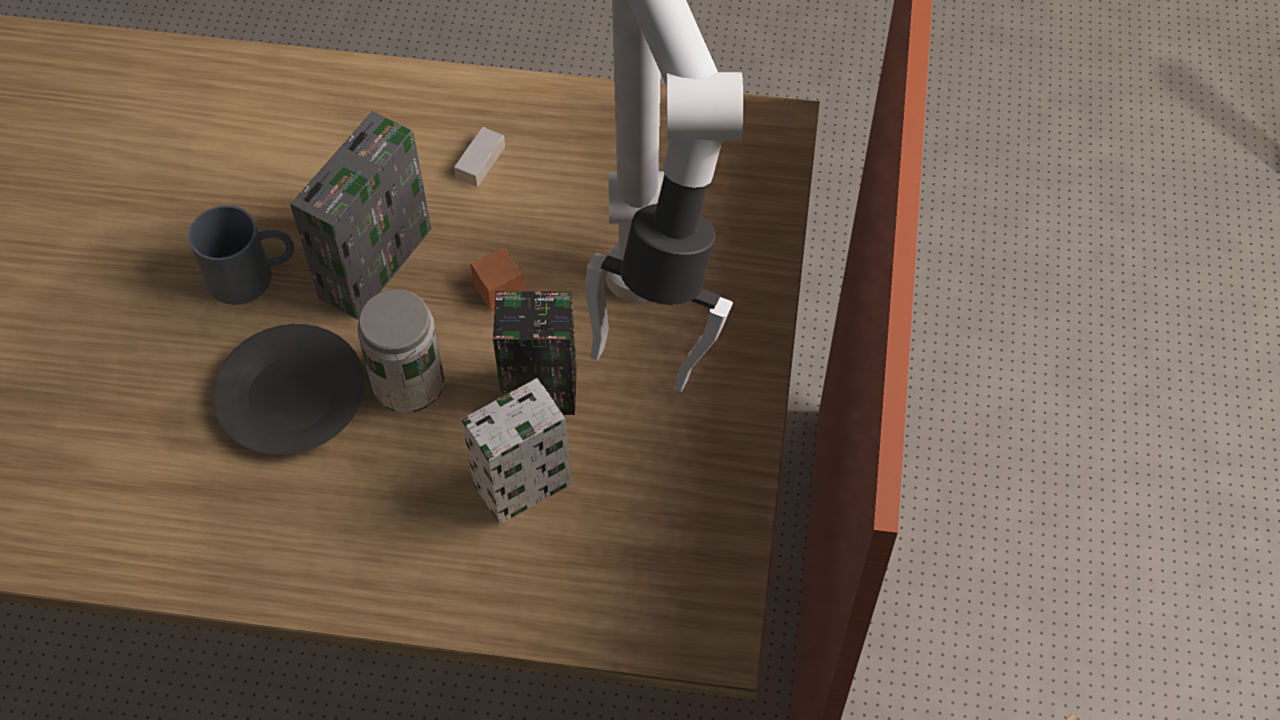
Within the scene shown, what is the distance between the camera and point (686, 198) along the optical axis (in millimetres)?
1513

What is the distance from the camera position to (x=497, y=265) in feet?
6.623

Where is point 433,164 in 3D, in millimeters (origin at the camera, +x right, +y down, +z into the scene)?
(-265, -250, 2155)

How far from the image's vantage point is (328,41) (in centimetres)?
336.1

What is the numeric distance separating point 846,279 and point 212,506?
99.5 centimetres

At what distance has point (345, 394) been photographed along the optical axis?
1968mm

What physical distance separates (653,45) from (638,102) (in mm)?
211

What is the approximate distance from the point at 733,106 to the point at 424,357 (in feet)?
1.910

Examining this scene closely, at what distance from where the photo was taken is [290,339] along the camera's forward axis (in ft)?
6.577

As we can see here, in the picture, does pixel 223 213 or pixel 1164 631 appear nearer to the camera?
pixel 223 213

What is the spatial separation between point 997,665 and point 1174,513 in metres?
0.422

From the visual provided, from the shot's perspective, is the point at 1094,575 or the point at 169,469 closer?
the point at 169,469

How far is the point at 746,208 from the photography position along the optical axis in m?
2.118

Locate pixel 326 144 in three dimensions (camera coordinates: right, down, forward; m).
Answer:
(-0.405, -0.278, 2.172)

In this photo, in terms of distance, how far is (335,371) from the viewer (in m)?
1.988

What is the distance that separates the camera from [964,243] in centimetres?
310.6

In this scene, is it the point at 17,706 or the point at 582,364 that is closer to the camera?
the point at 582,364
